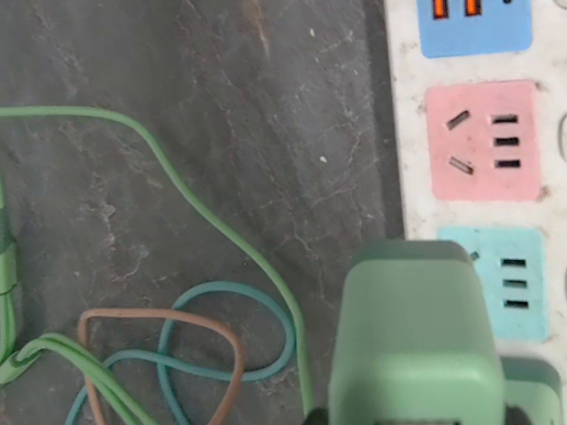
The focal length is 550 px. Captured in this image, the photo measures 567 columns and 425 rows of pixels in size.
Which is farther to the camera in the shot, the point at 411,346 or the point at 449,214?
the point at 449,214

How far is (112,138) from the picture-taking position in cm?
27.6

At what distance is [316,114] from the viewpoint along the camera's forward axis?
21.7 cm

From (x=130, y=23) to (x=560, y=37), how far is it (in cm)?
18.7

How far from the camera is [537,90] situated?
0.467 ft

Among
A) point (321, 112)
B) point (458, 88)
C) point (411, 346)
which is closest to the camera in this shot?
point (411, 346)

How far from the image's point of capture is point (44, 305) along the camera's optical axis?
0.33 m

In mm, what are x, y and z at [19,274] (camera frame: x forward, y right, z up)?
(336, -131, -26)

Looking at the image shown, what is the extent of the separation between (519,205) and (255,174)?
118mm

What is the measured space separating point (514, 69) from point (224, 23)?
126mm

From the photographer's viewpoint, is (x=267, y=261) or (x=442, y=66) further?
(x=267, y=261)

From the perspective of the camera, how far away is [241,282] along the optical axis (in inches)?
10.20

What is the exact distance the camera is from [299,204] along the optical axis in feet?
0.76

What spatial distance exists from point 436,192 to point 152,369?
0.614 feet

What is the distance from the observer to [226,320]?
0.27 metres

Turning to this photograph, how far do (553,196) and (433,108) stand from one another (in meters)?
0.04

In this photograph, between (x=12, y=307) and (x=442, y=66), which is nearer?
(x=442, y=66)

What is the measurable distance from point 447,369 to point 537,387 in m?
0.10

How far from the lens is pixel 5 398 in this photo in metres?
0.37

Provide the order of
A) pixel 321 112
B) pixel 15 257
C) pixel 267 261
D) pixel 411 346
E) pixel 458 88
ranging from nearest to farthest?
pixel 411 346
pixel 458 88
pixel 321 112
pixel 267 261
pixel 15 257

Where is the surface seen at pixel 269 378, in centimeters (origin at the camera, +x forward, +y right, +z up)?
(26.6, -0.3, -6.7)

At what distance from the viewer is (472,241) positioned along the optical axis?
165 mm

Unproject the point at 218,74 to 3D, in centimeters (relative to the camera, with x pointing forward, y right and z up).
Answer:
(23.6, -2.5, 5.4)
